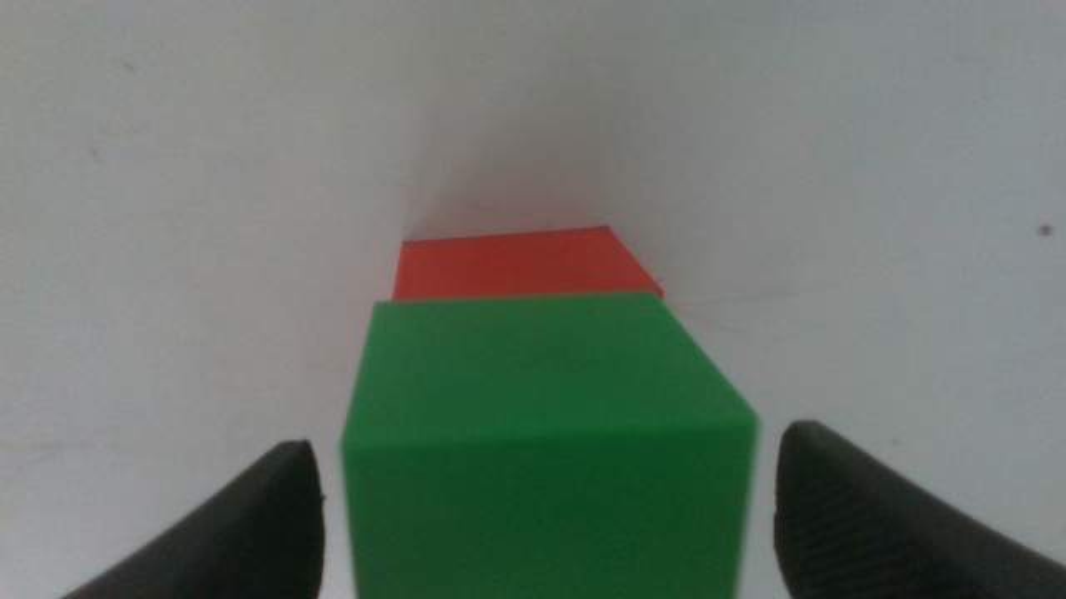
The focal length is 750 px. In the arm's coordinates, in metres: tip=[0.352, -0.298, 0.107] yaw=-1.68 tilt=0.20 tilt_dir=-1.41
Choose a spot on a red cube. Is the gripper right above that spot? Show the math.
Red cube: at (520, 263)
Going straight down, the gripper lands at: (498, 351)
Error right in the image ≈ 0.002 m
Error up in the image ≈ 0.026 m
Image right, in the arm's axes = (cos(yaw), sin(yaw)) = (cos(-1.68), sin(-1.68)) = (-0.109, -0.994)
Image up, in the arm's axes = (-sin(yaw), cos(yaw)) = (0.994, -0.109)
Move = error right · image right + error up · image up = 0.002 · (-0.109, -0.994) + 0.026 · (0.994, -0.109) = (0.026, -0.005) m
Goal = tip + move = (0.352, -0.298) + (0.026, -0.005) = (0.378, -0.303) m
Distance to move = √(0.026² + (-0.005)²) = 0.026 m
Lined up (within 0.02 m)? 0.026 ≥ 0.02, so no
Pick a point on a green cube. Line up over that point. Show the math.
Green cube: at (547, 441)
Going straight down, the gripper lands at: (498, 351)
Error right in the image ≈ -0.008 m, after correcting for the viewing angle (in raw pixels, the point is right of the landing spot)
Error up in the image ≈ 0.026 m, after correcting for the viewing angle (in raw pixels, the point is below the landing spot)
Image right, in the arm's axes = (cos(yaw), sin(yaw)) = (cos(-1.68), sin(-1.68)) = (-0.109, -0.994)
Image up, in the arm's axes = (-sin(yaw), cos(yaw)) = (0.994, -0.109)
Move = error right · image right + error up · image up = -0.008 · (-0.109, -0.994) + 0.026 · (0.994, -0.109) = (0.027, 0.005) m
Goal = tip + move = (0.352, -0.298) + (0.027, 0.005) = (0.379, -0.293) m
Distance to move = √(0.027² + 0.005²) = 0.027 m
Already lined up (within 0.02 m)? 0.027 ≥ 0.02, so no
